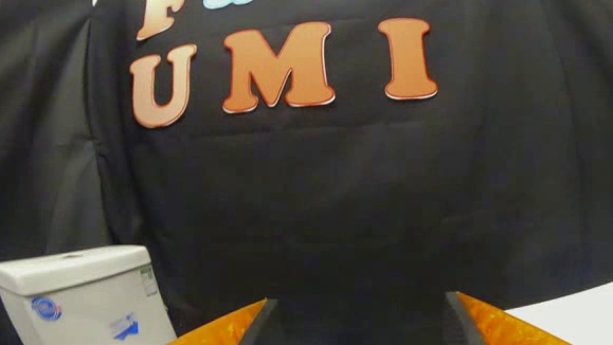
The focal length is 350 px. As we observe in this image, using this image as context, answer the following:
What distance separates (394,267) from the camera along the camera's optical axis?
3.382 ft

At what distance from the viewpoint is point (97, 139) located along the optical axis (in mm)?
1269

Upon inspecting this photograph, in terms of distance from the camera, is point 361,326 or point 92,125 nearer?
point 361,326

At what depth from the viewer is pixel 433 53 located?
1.003 meters

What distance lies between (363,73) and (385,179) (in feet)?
1.292

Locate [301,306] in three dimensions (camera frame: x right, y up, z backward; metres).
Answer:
(-0.032, -0.521, -1.104)

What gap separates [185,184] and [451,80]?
99.0cm

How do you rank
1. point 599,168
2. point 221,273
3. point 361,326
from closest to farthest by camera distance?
point 599,168 < point 361,326 < point 221,273

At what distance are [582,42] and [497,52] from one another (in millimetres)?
324

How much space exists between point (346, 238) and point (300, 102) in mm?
521

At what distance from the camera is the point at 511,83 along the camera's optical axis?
93.5 centimetres

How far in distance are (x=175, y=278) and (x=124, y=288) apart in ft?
2.393

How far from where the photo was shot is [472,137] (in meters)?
0.974

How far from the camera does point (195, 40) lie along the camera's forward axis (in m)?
1.206

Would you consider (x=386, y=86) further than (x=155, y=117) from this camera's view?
No

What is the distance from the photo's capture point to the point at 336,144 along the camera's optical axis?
1075 mm

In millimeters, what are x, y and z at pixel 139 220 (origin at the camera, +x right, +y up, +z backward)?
(-670, -217, -1255)

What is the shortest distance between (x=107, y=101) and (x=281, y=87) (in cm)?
78.6

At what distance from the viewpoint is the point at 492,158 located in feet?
3.136

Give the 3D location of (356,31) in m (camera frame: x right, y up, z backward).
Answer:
(0.152, 0.542, -1.062)

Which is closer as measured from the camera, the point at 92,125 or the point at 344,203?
the point at 344,203

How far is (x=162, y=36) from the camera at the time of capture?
1.248m

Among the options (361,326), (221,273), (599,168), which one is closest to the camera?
(599,168)
